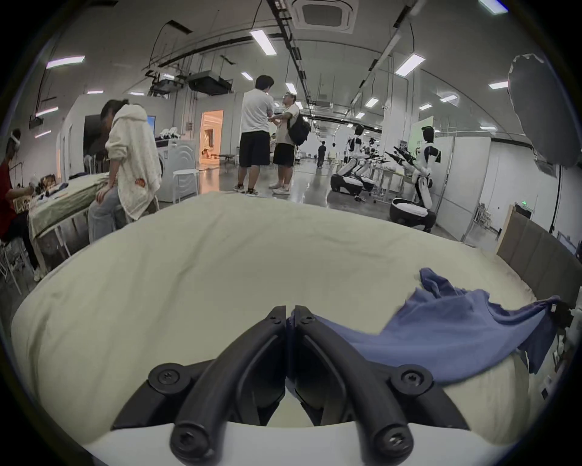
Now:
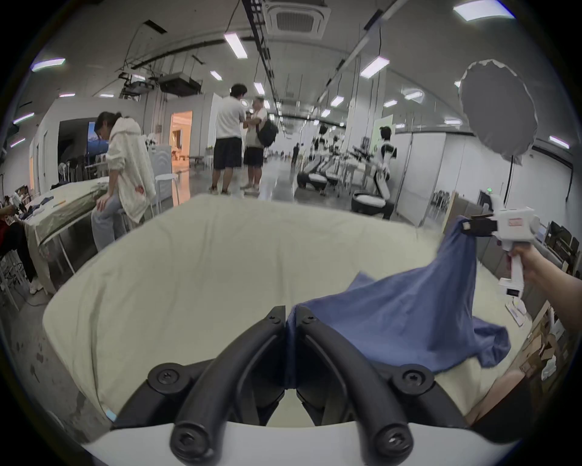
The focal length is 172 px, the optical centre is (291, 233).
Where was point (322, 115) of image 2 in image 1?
[357, 117]
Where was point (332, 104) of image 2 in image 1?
[366, 106]
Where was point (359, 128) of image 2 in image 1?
[395, 132]
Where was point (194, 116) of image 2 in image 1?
[225, 115]
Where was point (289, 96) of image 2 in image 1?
[322, 97]
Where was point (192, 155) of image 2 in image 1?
[223, 154]
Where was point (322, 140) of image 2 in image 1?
[359, 141]
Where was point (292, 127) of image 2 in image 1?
[325, 130]
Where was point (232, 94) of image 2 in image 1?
[257, 86]
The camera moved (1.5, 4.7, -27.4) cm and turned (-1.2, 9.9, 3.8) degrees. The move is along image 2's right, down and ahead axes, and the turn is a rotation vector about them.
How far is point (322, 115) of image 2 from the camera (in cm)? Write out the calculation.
Same point in image 1: (357, 117)
Lens distortion: too large to triangulate
Depth ≈ 707.8 cm
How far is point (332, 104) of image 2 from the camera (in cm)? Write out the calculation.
Same point in image 1: (366, 106)
Lens distortion: too large to triangulate
Depth ≈ 634.9 cm
